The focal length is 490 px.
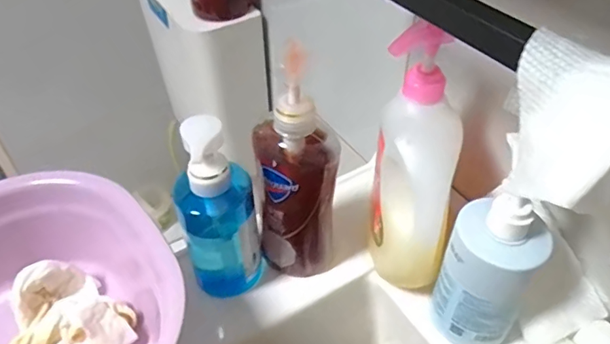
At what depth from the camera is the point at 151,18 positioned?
90.0 centimetres

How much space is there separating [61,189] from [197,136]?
177 mm

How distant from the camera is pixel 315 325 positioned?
50.3 cm

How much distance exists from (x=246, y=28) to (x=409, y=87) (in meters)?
0.443

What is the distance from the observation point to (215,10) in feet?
2.549

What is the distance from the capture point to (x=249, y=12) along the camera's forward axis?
30.87 inches

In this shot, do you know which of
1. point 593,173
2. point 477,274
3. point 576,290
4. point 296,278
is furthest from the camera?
point 296,278

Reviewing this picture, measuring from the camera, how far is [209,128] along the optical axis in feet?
1.226

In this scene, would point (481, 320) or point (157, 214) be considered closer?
point (481, 320)

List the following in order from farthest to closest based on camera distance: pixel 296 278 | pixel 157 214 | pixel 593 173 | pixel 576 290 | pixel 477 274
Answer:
pixel 157 214 > pixel 296 278 > pixel 576 290 > pixel 477 274 > pixel 593 173

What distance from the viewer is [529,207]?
0.363 metres

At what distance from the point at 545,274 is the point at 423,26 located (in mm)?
248

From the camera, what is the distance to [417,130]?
40.3cm

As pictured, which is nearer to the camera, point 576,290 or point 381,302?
point 576,290

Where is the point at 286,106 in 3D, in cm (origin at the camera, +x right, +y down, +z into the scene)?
(-1.5, -5.3, 39.7)

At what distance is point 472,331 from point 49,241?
0.405m

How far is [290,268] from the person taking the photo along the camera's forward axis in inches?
19.48

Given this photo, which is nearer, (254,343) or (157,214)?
(254,343)

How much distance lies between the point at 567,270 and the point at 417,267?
0.132m

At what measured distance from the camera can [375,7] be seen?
85.6 cm

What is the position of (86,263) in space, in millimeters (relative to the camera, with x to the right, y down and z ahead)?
(-220, 92, 500)

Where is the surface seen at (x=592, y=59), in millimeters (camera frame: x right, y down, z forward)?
(141, -55, 236)

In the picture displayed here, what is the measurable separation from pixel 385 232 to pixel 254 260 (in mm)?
128
